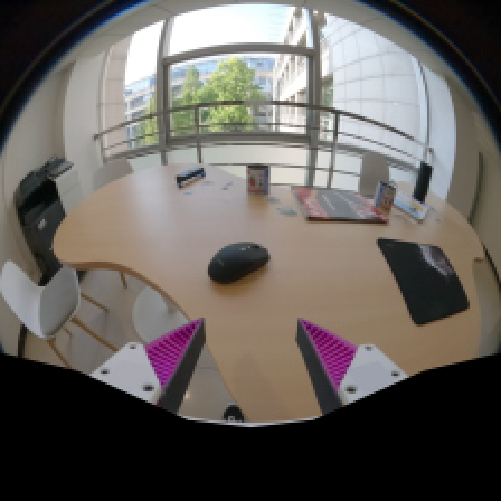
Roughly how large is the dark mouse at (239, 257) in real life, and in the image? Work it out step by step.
Real span ≈ 10.3 cm
Edge pixels: (209, 273), (263, 246)
Span in the image = √((263 − 209)² + (273 − 246)²) = 60 px
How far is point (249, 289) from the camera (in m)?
0.305
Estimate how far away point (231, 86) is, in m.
1.332
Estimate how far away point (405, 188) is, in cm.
78.9
